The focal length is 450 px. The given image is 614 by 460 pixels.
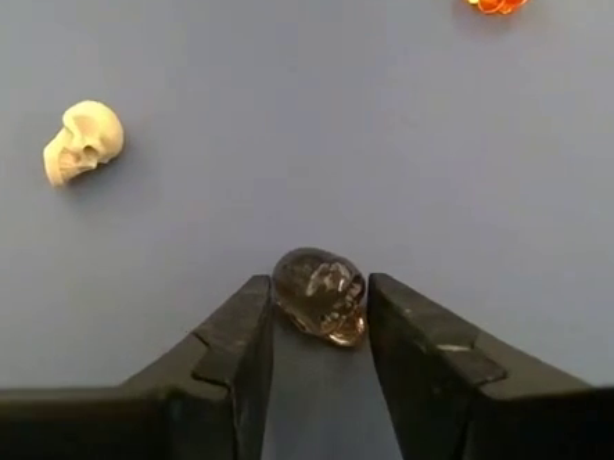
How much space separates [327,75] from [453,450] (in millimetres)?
112

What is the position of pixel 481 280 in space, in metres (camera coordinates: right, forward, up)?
(0.045, 0.121, -0.013)

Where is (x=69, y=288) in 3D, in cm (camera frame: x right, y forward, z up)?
(-5.9, 10.8, -1.5)

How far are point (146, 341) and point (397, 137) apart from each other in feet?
0.295

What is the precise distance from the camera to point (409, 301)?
0.090 m

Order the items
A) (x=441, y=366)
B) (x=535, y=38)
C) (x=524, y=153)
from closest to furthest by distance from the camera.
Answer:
(x=441, y=366) → (x=524, y=153) → (x=535, y=38)

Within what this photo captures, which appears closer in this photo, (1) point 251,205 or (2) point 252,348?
(2) point 252,348

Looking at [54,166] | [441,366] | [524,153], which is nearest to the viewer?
[441,366]

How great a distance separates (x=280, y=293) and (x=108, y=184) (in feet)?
0.188

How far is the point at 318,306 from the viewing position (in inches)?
4.02

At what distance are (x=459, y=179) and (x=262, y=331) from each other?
7.8 cm

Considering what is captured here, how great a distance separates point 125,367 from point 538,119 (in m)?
0.138

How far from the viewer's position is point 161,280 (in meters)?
0.112

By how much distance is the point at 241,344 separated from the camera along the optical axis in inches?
2.79

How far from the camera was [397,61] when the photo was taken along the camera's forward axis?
148mm

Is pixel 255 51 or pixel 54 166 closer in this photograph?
pixel 54 166

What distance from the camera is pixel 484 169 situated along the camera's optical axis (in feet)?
0.441

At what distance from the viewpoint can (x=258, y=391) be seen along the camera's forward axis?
8.4 centimetres

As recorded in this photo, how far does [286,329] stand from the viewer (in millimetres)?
110

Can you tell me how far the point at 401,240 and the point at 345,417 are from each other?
47mm

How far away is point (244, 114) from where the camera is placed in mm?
134

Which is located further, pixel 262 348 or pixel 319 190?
pixel 319 190

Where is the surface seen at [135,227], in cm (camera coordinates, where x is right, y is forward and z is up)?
(-4.6, 11.6, 0.1)
